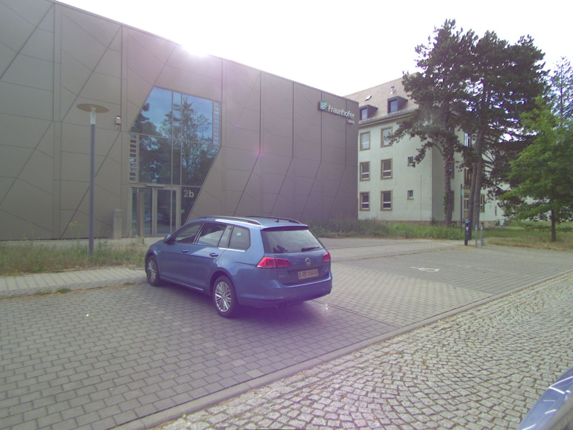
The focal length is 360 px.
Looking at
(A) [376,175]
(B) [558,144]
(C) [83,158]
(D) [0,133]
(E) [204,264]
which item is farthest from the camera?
(A) [376,175]

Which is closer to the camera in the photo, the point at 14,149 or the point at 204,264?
the point at 204,264

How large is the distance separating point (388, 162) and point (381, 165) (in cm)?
231

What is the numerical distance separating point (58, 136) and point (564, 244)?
963 inches

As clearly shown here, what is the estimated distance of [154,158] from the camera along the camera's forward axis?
1593 inches

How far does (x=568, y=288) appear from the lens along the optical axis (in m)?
8.05

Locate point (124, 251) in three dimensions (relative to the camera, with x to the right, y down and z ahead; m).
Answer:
(-4.63, 0.99, 10.02)

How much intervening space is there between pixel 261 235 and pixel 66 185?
44.8 feet

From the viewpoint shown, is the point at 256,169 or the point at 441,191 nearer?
the point at 256,169

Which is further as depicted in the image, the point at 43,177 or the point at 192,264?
the point at 43,177

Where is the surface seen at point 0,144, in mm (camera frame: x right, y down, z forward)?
(-11266, -2691, 13610)

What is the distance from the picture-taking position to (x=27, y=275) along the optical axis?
770 cm

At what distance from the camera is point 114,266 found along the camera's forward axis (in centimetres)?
913

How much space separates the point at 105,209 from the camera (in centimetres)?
1611

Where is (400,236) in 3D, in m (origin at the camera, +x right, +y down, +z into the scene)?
(6.83, 1.26, 21.62)

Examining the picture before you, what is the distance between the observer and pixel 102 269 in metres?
8.67

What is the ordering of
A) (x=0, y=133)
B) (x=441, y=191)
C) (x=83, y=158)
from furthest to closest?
(x=441, y=191), (x=83, y=158), (x=0, y=133)

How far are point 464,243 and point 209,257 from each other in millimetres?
16798

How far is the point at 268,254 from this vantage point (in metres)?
4.98

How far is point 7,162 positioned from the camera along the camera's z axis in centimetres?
1376

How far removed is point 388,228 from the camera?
911 inches

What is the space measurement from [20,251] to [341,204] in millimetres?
21149

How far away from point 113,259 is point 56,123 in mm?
9064
